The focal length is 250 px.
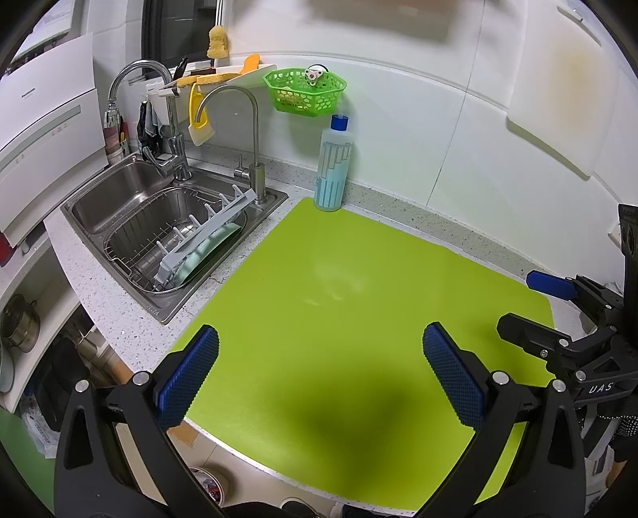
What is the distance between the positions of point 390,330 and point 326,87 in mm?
466

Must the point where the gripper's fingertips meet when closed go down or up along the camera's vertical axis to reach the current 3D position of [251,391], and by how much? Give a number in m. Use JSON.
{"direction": "down", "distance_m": 0.136}

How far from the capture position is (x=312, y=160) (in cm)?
55.0

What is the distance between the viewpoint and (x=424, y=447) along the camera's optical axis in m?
0.23

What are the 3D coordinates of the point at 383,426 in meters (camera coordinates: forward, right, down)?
(0.252, 0.084, 0.217)

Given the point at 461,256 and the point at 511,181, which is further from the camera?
the point at 461,256

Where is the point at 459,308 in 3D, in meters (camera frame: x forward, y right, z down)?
(0.393, 0.259, 0.094)

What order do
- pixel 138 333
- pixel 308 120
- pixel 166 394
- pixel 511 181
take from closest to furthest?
pixel 166 394 < pixel 138 333 < pixel 511 181 < pixel 308 120

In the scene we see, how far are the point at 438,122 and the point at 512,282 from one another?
0.40 m

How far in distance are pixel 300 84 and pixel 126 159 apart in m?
0.79

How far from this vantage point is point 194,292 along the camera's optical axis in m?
0.36

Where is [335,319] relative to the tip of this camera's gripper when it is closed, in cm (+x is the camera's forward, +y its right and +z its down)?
(23.0, 2.6, 5.8)

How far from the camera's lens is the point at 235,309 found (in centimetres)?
35.2

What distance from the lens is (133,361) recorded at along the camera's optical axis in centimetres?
26.2

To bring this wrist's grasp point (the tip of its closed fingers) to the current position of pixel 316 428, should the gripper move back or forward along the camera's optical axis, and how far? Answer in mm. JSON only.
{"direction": "forward", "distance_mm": 118}

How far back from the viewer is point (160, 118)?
19.92 inches

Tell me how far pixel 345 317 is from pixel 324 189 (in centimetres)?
27.3

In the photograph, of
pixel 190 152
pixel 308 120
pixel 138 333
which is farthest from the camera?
pixel 190 152

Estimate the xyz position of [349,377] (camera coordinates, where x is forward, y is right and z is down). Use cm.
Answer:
(30.0, 4.1, 16.0)

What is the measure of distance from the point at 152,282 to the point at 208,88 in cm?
35.7

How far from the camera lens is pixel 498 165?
360mm

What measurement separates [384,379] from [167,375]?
11.93 inches

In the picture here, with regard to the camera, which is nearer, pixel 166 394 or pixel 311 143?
pixel 166 394

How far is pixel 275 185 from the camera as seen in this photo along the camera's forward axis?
1.962ft

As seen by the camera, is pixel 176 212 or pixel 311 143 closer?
pixel 311 143

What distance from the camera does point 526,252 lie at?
427 mm

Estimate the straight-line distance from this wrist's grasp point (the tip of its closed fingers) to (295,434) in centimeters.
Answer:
21.1
